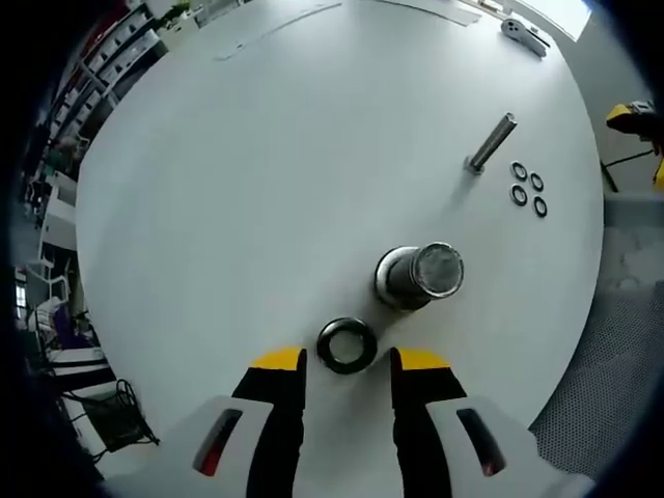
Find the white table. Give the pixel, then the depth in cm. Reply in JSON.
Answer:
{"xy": [259, 176], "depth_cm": 15.2}

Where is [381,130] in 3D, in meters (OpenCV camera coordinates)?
(0.029, -0.096, 0.153)

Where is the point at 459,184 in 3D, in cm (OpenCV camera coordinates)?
(8.4, -5.0, 14.1)

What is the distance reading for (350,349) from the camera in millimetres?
125

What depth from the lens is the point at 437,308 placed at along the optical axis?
0.419 feet

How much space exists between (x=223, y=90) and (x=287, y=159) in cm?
16.7

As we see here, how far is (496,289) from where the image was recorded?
4.96 inches

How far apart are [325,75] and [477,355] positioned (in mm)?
282

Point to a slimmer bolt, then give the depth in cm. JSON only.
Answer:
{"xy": [490, 143], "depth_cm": 11.2}

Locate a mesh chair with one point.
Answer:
(612, 342)

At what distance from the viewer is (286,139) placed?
0.16m

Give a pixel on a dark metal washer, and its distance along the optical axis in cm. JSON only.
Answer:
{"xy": [346, 344], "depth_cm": 12.6}

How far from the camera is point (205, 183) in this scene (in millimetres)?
156

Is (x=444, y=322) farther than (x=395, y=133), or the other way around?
(x=395, y=133)

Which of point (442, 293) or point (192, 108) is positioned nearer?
point (442, 293)

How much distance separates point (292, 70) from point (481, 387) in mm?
349

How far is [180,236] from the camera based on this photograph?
0.15m

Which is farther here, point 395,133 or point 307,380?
point 395,133

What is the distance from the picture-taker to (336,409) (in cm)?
12.0

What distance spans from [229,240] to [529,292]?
23.1cm

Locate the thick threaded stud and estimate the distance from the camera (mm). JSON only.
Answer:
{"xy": [420, 275], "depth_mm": 67}

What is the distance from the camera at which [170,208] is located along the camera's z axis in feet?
0.51
